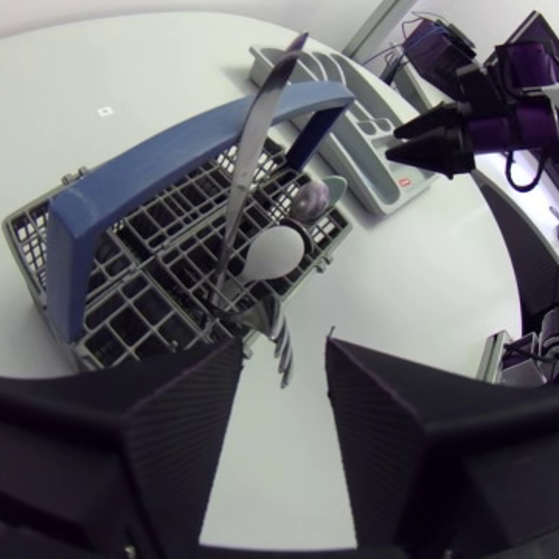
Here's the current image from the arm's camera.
Measured across, the spoon comes to 3 centimeters.
The estimated distance from the spoon @ (272,247) to the blue handle @ (143,184) is 10 centimeters.
Between the blue handle and the spoon, the one closer to the camera is the blue handle.
